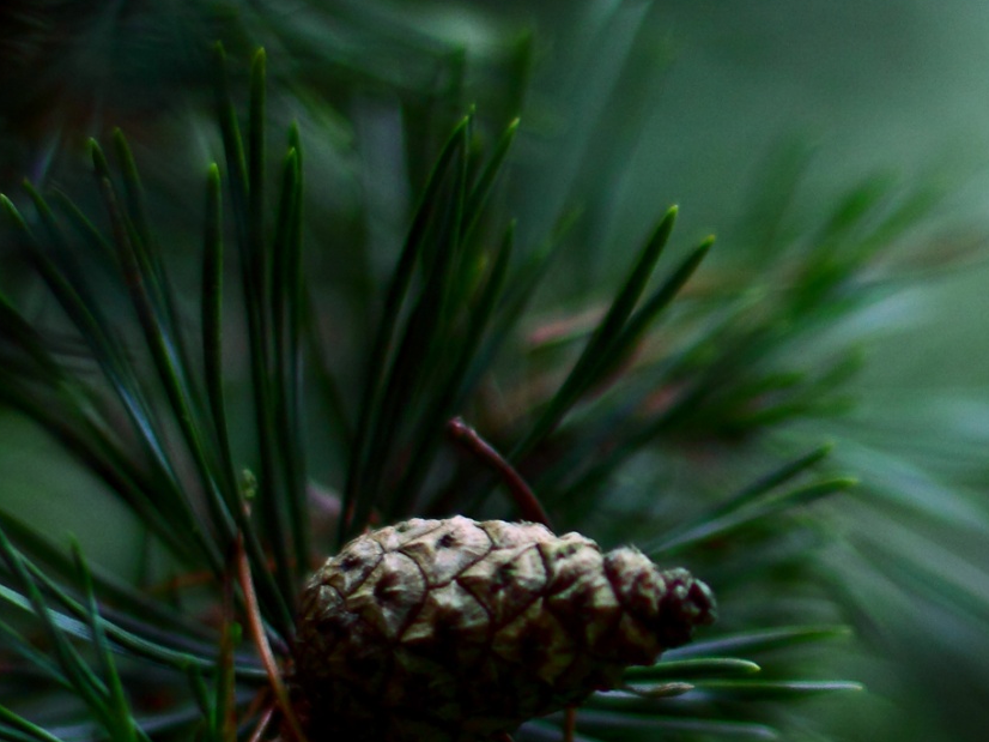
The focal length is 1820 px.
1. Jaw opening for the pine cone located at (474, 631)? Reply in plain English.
About 22 millimetres across.
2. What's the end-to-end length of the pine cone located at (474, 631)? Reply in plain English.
43 millimetres end to end.
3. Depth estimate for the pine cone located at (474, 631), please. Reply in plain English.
182 millimetres from the camera.
